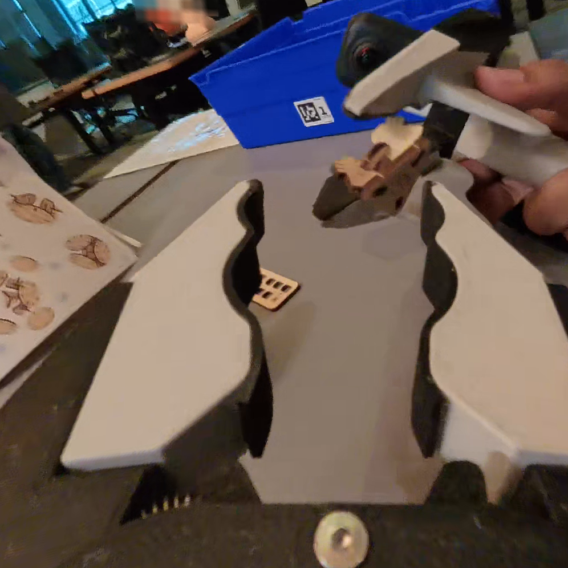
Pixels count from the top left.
Need depth of point column 436, row 261 from the camera.
roughly 10.2 cm
Need depth of the small slotted wooden strip near column 274, row 291 from the camera.
roughly 30.5 cm
Need depth of point column 236, row 163 from the camera.
roughly 54.7 cm
Need depth of point column 357, row 480 from the camera.
roughly 18.8 cm
Need depth of point column 257, row 48 from the camera.
roughly 58.1 cm
Need depth of point column 205, row 427 from the camera.
roughly 7.1 cm
Figure out the depth difference between point column 303, row 25 and the closer point column 79, row 402
roughly 53.1 cm
Point column 357, row 480 and the small slotted wooden strip near column 274, row 291: distance?
roughly 14.2 cm
